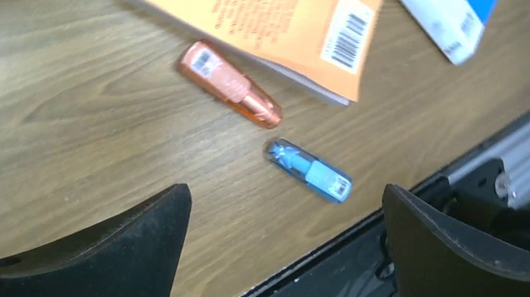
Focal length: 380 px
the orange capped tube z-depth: 26.4 centimetres.
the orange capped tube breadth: 2.5 centimetres.
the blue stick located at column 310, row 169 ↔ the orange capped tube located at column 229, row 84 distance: 9.6 centimetres.
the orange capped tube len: 8.5 centimetres.
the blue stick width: 2.4 centimetres.
